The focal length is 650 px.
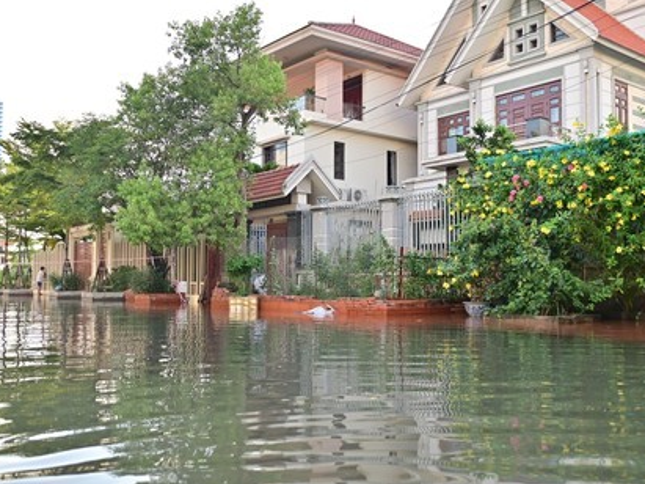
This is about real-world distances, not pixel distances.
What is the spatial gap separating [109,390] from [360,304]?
864cm

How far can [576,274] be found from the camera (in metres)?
10.9

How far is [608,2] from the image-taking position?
75.3 feet

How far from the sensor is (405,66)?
93.7 feet

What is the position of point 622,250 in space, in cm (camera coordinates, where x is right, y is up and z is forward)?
(456, -13, 994)

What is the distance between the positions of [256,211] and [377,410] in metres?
20.3

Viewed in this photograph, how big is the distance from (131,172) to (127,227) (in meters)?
3.61

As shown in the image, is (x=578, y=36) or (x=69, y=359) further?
(x=578, y=36)

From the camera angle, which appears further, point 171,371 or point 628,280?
point 628,280

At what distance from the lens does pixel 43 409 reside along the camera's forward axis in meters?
3.79

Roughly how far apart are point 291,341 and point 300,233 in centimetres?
1066

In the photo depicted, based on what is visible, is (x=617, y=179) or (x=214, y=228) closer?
(x=617, y=179)

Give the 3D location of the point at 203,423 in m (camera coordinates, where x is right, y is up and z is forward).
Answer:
(-0.62, -0.94, 3.37)

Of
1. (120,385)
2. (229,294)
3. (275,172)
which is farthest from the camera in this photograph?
(275,172)

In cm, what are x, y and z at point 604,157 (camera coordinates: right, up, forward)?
(444, 132, 1030)

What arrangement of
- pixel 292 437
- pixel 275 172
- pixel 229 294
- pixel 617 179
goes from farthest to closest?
pixel 275 172 > pixel 229 294 > pixel 617 179 > pixel 292 437

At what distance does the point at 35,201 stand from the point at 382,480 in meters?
32.4

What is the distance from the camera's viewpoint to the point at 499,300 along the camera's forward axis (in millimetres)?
11103

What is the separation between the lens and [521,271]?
10.3 metres

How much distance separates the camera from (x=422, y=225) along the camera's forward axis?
13.5 m

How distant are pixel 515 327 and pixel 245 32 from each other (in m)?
13.4

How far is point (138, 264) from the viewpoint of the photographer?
86.8 ft

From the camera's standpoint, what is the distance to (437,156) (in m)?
24.3
